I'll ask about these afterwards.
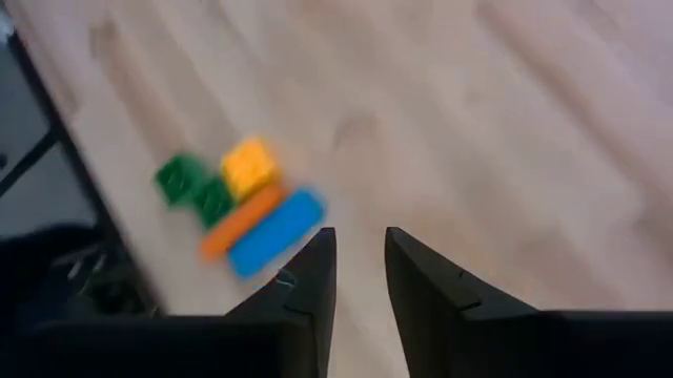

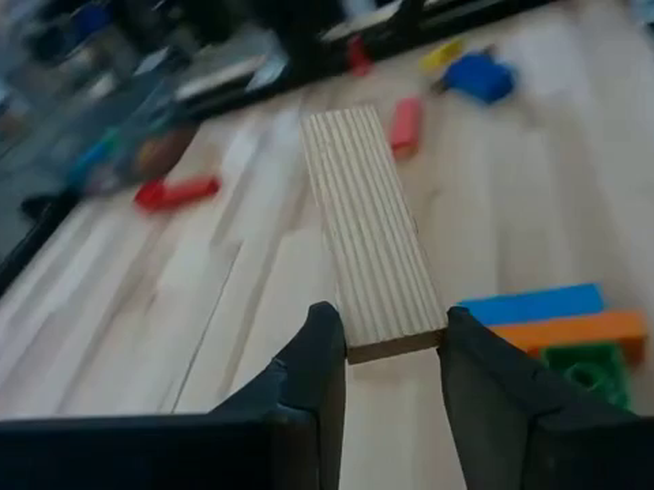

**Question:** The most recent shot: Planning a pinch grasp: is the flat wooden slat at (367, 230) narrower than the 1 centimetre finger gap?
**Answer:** No

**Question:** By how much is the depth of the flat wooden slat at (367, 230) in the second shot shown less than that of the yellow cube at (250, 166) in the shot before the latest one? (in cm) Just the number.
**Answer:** 12.4

